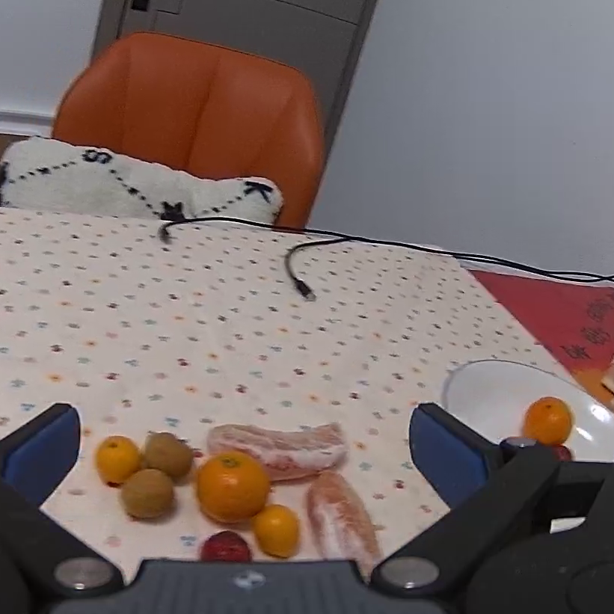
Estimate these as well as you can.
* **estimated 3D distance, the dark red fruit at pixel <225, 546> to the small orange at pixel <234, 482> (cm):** 3
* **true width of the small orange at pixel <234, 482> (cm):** 4
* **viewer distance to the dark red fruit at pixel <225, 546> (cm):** 24
